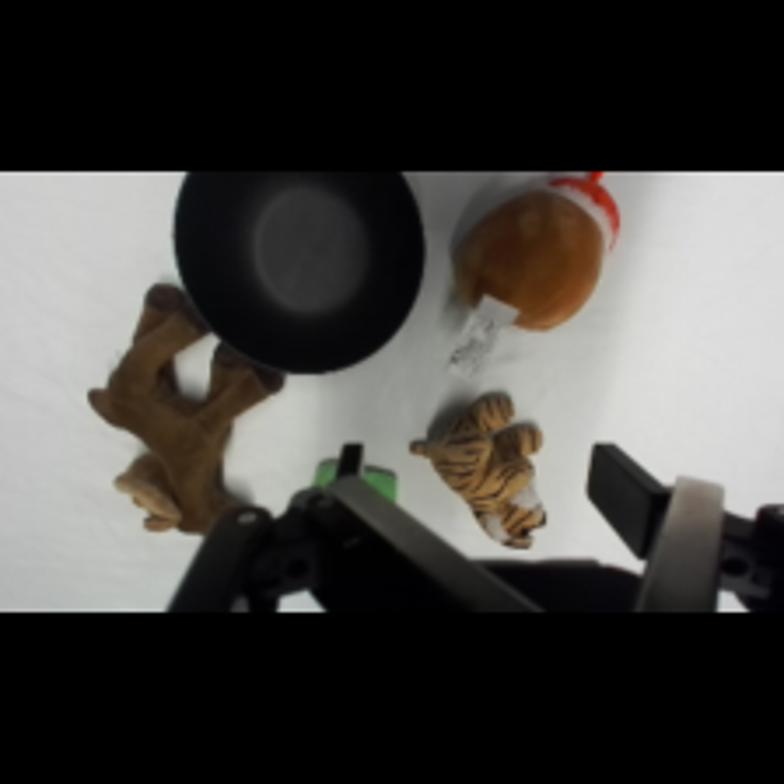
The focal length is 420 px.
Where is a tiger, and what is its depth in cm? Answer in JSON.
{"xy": [491, 463], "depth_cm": 37.1}
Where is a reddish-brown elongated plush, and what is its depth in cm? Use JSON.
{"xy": [176, 421], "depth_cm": 35.2}
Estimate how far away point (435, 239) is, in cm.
35.3
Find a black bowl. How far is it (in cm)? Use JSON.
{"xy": [302, 264], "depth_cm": 35.3}
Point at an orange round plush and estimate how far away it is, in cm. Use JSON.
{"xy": [530, 260], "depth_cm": 28.8}
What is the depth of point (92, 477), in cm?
41.3
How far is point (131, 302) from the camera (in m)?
0.363
